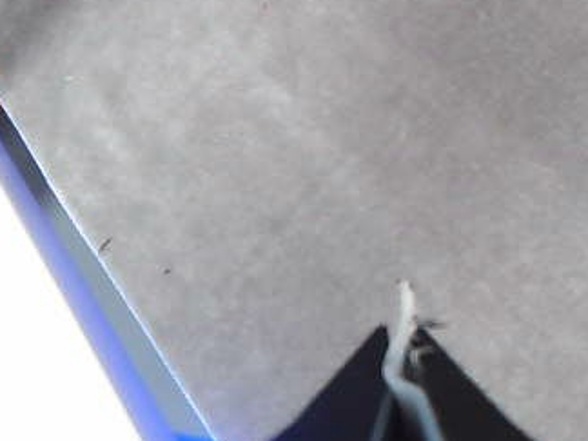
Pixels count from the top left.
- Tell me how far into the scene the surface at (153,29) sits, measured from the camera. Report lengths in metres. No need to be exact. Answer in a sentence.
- In camera coordinates, the surface at (153,29) has a depth of 0.45 metres.
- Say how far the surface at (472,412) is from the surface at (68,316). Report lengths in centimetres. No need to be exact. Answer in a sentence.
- The distance from the surface at (472,412) to the surface at (68,316) is 36 centimetres.
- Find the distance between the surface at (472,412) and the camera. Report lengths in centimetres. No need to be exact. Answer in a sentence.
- The camera is separated from the surface at (472,412) by 10 centimetres.
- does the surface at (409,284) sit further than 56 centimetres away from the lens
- no
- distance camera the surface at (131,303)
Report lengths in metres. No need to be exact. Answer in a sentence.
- The depth of the surface at (131,303) is 0.40 metres.
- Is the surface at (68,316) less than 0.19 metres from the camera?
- no
